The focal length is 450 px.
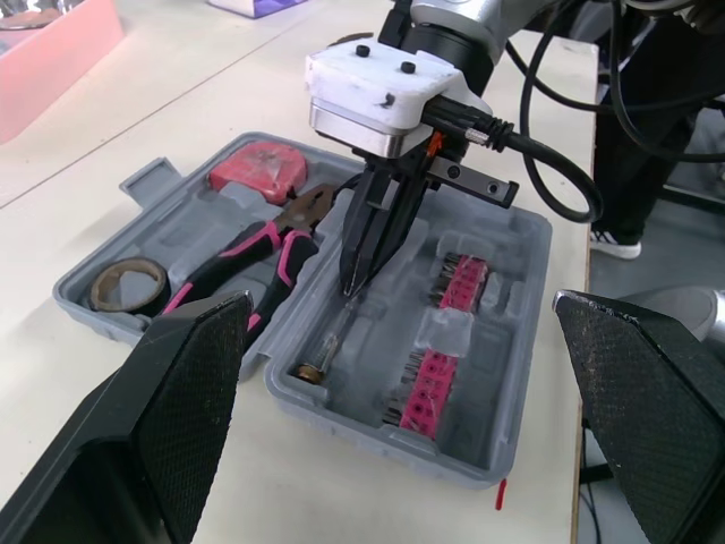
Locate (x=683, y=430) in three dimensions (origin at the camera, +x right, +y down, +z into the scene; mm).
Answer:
(46, 23, 63)

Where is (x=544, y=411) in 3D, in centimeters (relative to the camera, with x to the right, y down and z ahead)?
(9.5, 7.5, 23.2)

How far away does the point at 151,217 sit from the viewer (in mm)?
286

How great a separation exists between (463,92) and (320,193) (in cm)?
15.1

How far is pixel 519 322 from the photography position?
0.256 metres

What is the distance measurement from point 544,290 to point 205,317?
0.262 metres

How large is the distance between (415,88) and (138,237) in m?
0.203

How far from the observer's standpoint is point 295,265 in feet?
0.881

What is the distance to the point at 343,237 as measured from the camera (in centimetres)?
24.8

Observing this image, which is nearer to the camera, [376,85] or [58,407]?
[376,85]

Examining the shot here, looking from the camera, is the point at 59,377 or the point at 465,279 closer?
the point at 59,377

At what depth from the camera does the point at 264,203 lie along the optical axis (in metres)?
0.310

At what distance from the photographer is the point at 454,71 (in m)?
0.179

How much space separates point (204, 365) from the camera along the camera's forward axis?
0.075 meters

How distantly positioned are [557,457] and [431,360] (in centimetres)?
7.6

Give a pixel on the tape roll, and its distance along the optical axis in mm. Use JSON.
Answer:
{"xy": [128, 283], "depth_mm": 256}

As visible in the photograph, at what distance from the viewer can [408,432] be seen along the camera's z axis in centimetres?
19.9

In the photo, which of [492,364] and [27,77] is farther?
[27,77]
